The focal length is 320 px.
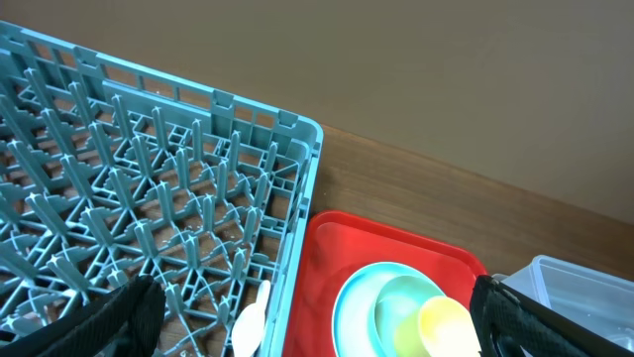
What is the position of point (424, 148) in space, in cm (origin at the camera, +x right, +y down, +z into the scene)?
(20.9, -6.0, 62.9)

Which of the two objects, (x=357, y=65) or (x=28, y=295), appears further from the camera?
(x=357, y=65)

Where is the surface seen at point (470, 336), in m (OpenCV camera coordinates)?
(0.168, 0.174, 0.353)

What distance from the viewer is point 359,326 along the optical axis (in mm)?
407

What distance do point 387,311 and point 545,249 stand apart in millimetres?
371

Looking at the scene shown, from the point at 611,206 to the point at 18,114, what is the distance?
1.05 meters

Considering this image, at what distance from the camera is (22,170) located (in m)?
0.41

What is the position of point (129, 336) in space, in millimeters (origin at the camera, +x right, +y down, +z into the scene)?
(-48, 40, 82)

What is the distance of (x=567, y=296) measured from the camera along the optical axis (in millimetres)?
484

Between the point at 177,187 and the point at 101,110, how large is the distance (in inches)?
7.40

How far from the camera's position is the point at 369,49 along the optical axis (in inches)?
19.34

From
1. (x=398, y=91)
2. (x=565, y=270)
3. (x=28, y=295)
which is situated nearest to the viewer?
(x=28, y=295)

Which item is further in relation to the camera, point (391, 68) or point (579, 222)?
point (579, 222)

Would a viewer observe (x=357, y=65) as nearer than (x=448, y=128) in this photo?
Yes

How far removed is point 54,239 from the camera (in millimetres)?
362

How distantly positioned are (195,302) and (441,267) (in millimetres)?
358

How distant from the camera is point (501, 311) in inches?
3.13

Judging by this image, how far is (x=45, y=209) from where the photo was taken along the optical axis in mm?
343

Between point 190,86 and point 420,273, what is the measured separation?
42.2 centimetres

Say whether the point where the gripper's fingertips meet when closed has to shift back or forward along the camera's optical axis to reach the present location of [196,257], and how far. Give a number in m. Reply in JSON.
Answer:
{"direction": "forward", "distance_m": 0.282}

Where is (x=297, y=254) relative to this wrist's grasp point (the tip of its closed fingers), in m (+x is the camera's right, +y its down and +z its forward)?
(-0.021, 0.046, 0.247)

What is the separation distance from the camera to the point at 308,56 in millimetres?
516

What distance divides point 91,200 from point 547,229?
30.10 inches

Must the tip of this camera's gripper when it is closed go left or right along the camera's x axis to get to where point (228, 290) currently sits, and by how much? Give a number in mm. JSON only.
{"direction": "left", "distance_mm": 107}

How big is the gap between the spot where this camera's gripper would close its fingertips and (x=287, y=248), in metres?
0.29

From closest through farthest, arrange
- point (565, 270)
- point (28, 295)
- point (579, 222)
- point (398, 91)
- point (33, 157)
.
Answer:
1. point (28, 295)
2. point (33, 157)
3. point (565, 270)
4. point (398, 91)
5. point (579, 222)

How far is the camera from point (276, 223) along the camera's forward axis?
0.45m
